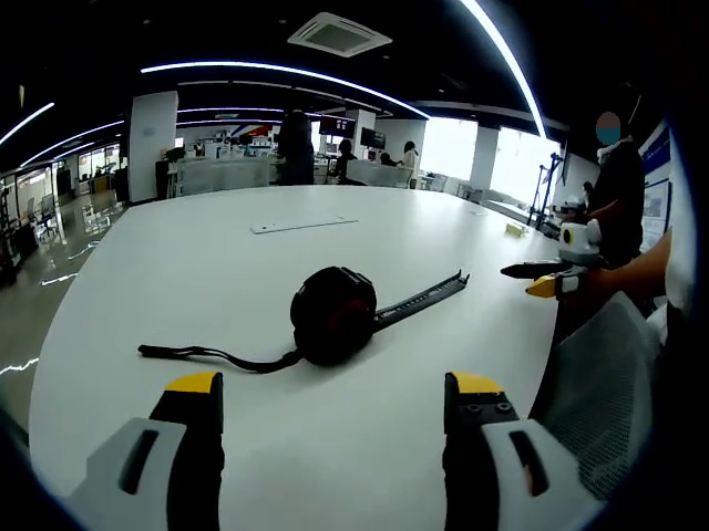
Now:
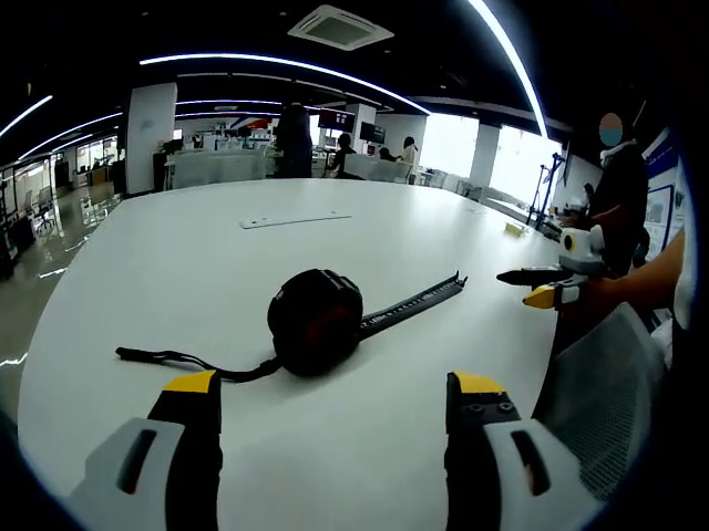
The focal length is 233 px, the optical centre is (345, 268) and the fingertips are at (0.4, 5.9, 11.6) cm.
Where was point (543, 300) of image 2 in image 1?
[545, 289]
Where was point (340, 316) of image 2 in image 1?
[357, 309]
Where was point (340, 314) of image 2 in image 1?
[358, 307]
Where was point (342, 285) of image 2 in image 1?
[359, 280]
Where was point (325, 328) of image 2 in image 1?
[344, 320]
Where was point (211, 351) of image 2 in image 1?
[235, 345]
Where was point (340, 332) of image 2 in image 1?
[356, 324]
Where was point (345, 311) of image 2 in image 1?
[362, 304]
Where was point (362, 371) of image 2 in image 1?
[376, 360]
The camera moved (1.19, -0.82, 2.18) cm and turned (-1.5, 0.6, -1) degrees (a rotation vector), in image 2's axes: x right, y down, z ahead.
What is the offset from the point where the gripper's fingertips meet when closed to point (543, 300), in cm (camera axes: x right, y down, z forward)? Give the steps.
In image 1: (545, 289)
Lens distortion: too large to triangulate
Estimated depth: about 21.3 cm
Right of the camera: about 25.1 cm
Down from the camera: about 4.0 cm
From the fingertips = (right, down, depth) - fingertips = (25.1, 4.0, 21.3) - (0.4, 5.9, 11.6) = (24.7, -1.9, 9.7) cm
Is that point where the fingertips would close? no
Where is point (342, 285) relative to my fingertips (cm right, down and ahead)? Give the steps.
In image 1: (359, 280)
Lens distortion: small
Corrected for the turn = (359, 280) rotated by (1.5, -0.6, 1) degrees = (356, 274)
Shift in x = 356 - 342 = 14 px
Pixels from centre = 356 - 345 = 11 px
Depth = (focal length * move right - pixels from centre * move ahead) / shift = (233 * 1.19 - 11 * 2.18) / 14 = (277.27 - 23.98) / 14 = 253.29 / 14 = 18.1 cm
Right of the camera = (x - centre x) * depth / focal length = (342 - 345) * 18.1 / 233 = -0.2 cm
Down from the camera = (y - centre y) * depth / focal length = (285 - 268) * 18.1 / 233 = 1.3 cm
From the fingertips = (right, down, depth) - fingertips = (-0.2, 1.3, 18.1) - (0.4, 5.9, 11.6) = (-0.6, -4.6, 6.5) cm
Is that point where the fingertips would close? no
